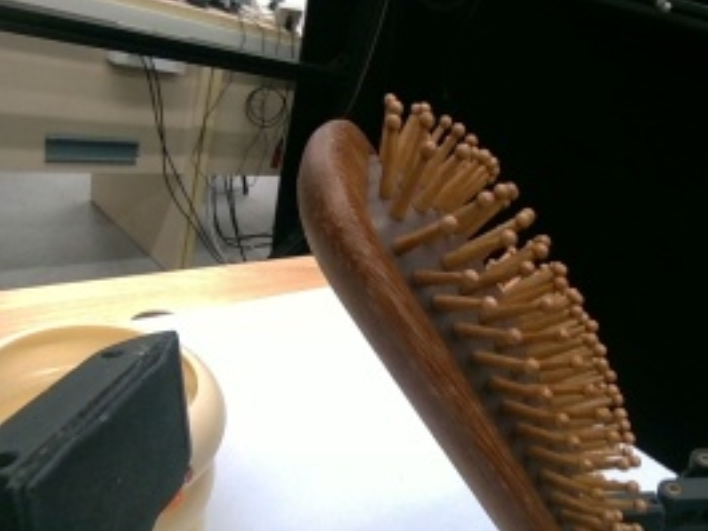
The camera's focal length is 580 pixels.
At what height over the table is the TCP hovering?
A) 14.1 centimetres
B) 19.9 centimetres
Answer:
B)
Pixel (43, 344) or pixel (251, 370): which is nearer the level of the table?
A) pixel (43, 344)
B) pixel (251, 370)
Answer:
B)
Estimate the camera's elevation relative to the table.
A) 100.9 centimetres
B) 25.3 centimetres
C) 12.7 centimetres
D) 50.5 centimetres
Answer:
B)
